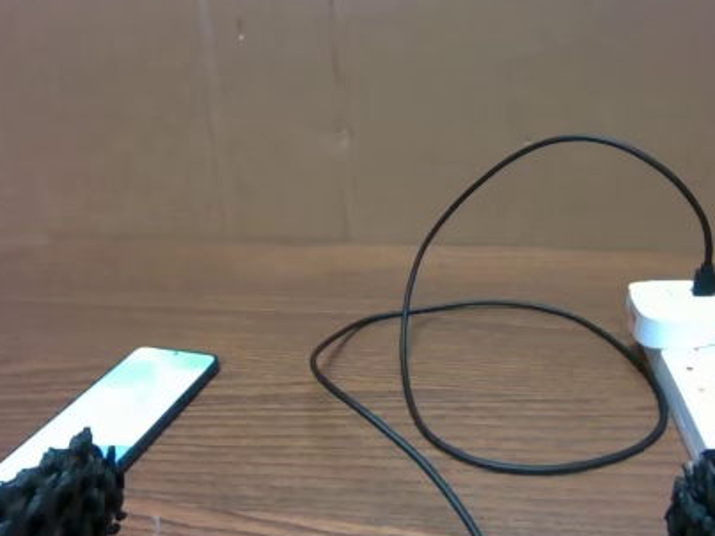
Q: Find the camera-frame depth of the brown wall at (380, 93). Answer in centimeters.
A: ~58.9 cm
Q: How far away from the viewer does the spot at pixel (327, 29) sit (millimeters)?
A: ~577 mm
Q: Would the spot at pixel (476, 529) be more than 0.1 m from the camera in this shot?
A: yep
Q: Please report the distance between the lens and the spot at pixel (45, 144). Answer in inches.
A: ~27.8 in
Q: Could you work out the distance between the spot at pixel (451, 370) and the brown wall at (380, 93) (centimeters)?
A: ~30.6 cm
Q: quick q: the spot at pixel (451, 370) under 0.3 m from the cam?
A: nope
